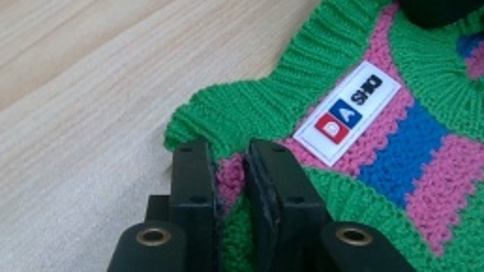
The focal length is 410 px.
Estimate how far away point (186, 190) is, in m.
0.083
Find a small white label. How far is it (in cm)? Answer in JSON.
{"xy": [351, 105], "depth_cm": 11.6}
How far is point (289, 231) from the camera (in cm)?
7.6
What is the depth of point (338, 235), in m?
0.070
